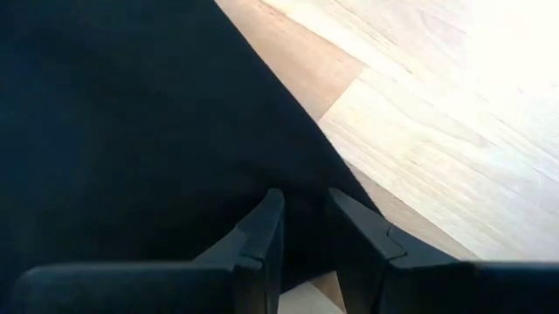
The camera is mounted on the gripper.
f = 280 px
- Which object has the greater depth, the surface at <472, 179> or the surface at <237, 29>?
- the surface at <237, 29>
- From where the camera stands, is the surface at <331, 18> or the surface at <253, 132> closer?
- the surface at <253, 132>
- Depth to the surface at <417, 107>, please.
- about 4.9 in
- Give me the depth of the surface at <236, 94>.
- about 5.2 in
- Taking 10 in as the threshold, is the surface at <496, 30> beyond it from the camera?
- no
